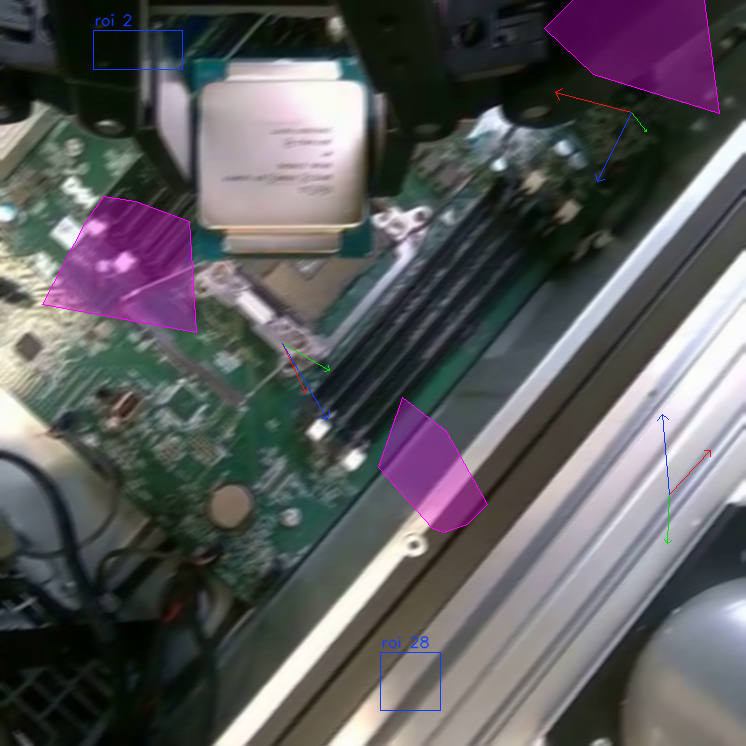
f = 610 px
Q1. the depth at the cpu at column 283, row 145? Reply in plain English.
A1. Roughly 135 mm from the viewpoint.

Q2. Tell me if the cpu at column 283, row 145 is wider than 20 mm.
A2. Yes.

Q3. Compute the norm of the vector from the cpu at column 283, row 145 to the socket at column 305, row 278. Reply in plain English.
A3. Somewhere around 150 mm.

